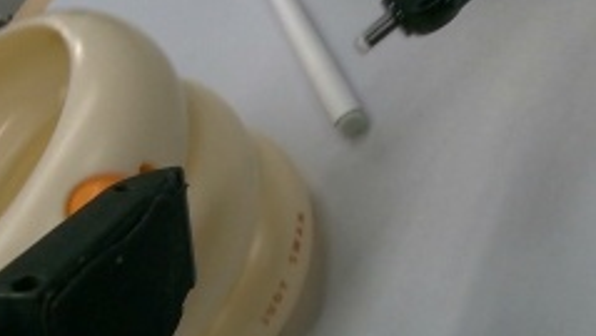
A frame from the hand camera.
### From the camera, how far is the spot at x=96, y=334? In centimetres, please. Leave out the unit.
7.0

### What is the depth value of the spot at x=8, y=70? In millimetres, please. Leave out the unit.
176

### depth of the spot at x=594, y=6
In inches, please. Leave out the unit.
7.1

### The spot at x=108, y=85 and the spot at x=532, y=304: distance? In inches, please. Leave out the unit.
5.0

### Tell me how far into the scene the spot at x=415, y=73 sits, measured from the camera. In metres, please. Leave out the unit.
0.212

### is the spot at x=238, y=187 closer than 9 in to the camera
yes

